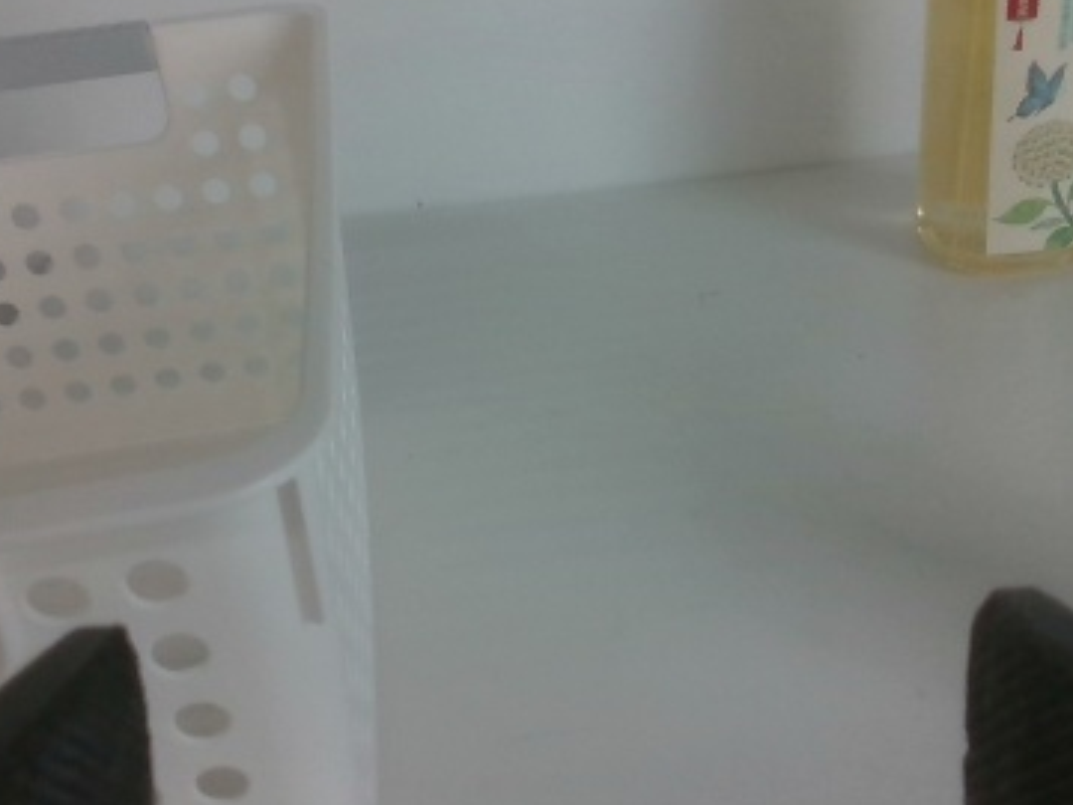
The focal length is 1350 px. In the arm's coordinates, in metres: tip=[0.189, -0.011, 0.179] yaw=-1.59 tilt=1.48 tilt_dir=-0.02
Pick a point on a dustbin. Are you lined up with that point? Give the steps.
Dustbin: pixel (25, 329)
Going straight down, the gripper lands: below the picture
Error right in the picture ≈ -0.179 m
Error up in the picture ≈ 0.323 m
Picture right, in the arm's axes = (cos(yaw), sin(yaw)) = (cos(-1.59), sin(-1.59)) = (-0.019, -1.000)
Picture up, in the arm's axes = (-sin(yaw), cos(yaw)) = (1.000, -0.019)
Move = error right × picture right + error up × picture up = -0.179 × (-0.019, -1.000) + 0.323 × (1.000, -0.019) = (0.326, 0.173) m
New position = tip + move = (0.189, -0.011) + (0.326, 0.173) = (0.515, 0.162) m
Distance to move = √(0.326² + 0.173²) = 0.369 m
Lined up (within 0.02 m)? 0.369 ≥ 0.02, so no
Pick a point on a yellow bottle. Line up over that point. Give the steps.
Yellow bottle: pixel (1032, 73)
Going straight down, the gripper lands: below the picture
Error right in the picture ≈ 0.167 m
Error up in the picture ≈ 0.358 m
Picture right, in the arm's axes = (cos(yaw), sin(yaw)) = (cos(-1.59), sin(-1.59)) = (-0.019, -1.000)
Picture up, in the arm's axes = (-sin(yaw), cos(yaw)) = (1.000, -0.019)
Move = error right × picture right + error up × picture up = 0.167 × (-0.019, -1.000) + 0.358 × (1.000, -0.019) = (0.355, -0.174) m
New position = tip + move = (0.189, -0.011) + (0.355, -0.174) = (0.544, -0.185) m
Distance to move = √(0.355² + (-0.174)²) = 0.395 m
Lined up before the move (within 0.02 m)? 0.395 ≥ 0.02, so no
